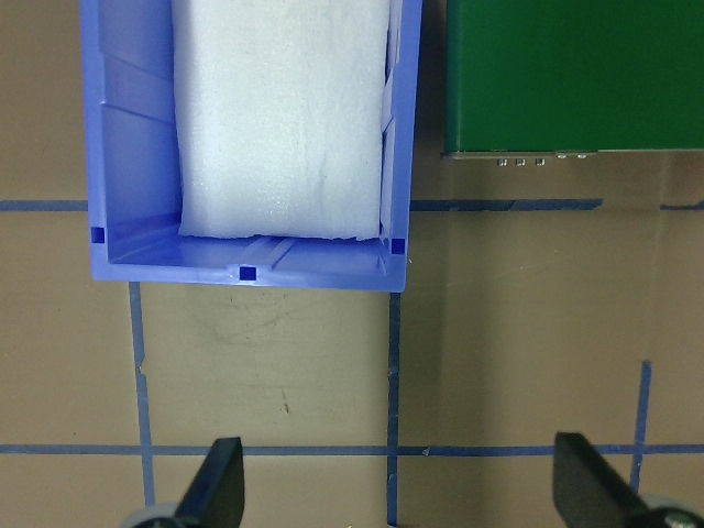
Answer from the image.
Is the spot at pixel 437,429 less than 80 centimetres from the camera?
yes
